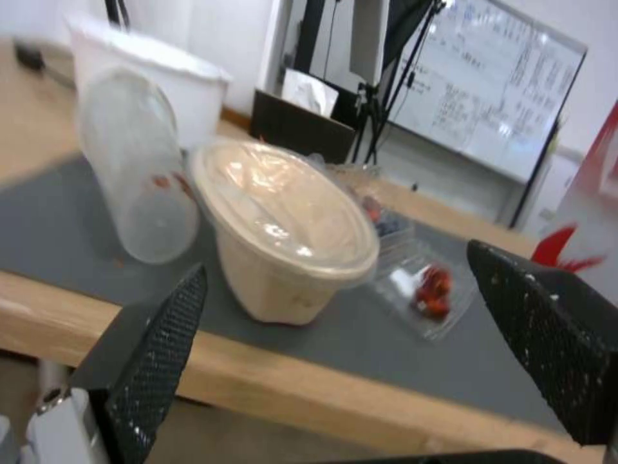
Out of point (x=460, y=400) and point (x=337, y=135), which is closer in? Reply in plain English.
Point (x=460, y=400).
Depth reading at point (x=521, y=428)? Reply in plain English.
Around 25.4 cm.
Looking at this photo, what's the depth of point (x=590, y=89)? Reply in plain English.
Close to 258.2 cm.
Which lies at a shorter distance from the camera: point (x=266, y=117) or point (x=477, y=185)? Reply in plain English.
Looks like point (x=266, y=117).
